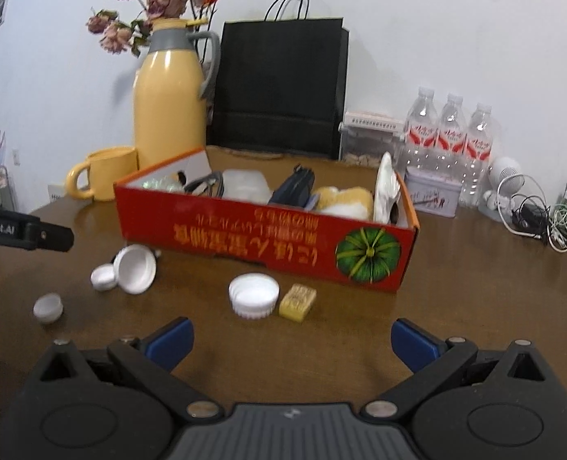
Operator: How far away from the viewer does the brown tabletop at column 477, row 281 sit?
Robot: The camera is 306mm from the brown tabletop at column 477, row 281.
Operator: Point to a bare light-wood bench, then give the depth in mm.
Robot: No bare light-wood bench in view, so I can't say.
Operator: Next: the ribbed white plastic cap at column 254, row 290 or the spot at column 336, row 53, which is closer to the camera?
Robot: The ribbed white plastic cap at column 254, row 290, it seems.
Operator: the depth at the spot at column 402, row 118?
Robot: It's roughly 581mm from the lens.
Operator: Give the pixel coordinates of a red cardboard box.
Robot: column 268, row 240
